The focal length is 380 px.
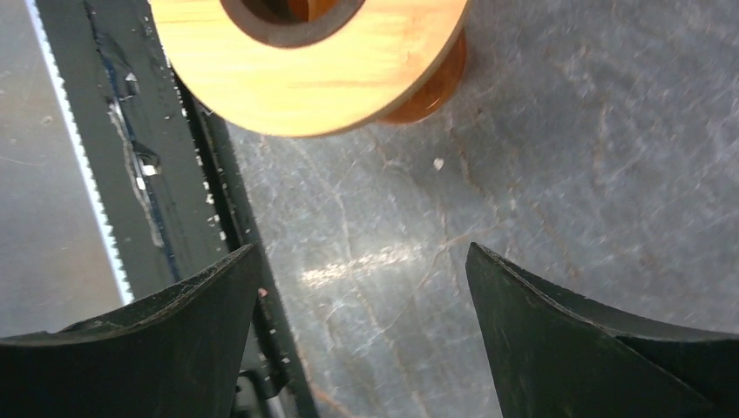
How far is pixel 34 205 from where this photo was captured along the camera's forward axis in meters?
0.364

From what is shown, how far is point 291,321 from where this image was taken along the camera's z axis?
0.301 metres

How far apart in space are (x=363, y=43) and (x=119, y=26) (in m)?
0.304

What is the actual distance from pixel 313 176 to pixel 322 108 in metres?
0.159

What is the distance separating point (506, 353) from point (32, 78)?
0.455 meters

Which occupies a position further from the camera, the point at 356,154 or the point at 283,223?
the point at 283,223

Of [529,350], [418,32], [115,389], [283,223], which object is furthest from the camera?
[283,223]

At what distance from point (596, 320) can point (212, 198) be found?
293 mm

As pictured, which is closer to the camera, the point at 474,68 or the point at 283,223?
the point at 474,68

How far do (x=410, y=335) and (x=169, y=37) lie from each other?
232mm

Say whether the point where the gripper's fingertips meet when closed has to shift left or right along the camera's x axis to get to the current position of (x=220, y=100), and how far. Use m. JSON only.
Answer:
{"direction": "left", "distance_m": 0.052}

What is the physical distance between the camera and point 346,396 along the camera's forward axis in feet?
0.967

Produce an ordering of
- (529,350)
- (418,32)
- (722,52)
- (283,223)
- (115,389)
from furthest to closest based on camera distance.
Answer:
(283,223)
(722,52)
(418,32)
(529,350)
(115,389)

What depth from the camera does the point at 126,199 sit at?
0.330 metres

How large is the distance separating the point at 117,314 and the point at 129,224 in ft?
0.960

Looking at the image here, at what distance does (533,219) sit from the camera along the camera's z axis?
0.243m

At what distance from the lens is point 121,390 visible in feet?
0.215

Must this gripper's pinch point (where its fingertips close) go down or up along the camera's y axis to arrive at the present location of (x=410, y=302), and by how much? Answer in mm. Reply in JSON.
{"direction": "down", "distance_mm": 50}

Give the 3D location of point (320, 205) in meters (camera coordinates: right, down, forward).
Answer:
(-0.036, -0.004, 0.284)

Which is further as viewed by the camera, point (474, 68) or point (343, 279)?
point (343, 279)

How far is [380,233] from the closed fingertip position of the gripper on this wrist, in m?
0.124

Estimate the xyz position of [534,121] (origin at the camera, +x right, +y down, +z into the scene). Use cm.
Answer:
(10.5, -5.6, 23.6)

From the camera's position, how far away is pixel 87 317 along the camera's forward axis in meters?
0.361

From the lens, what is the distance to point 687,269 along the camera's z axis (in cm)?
22.2

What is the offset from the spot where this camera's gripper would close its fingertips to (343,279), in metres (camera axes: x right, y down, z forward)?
(-0.016, 0.036, 0.135)

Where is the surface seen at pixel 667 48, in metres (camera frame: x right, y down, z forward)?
(0.172, -0.093, 0.213)

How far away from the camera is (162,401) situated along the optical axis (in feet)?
0.257
